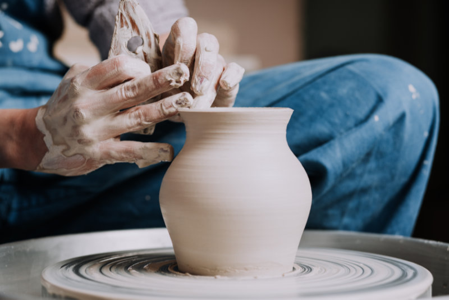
Estimate the extra distance from the camera to the surface at column 49, row 252 compared with the surface at column 232, row 113.
14.4 cm.
how far apart the surface at column 309, row 126 and the white clay vase @ column 235, row 193
33.9 cm.
How far does the white clay vase lie from the point of view of this shot?
72.7 cm.
Looking at this photo, what's the depth of the surface at column 137, row 152?
81.7 cm.
Where along the depth axis is the surface at column 309, row 126, counting from the camera?
104.3 cm.
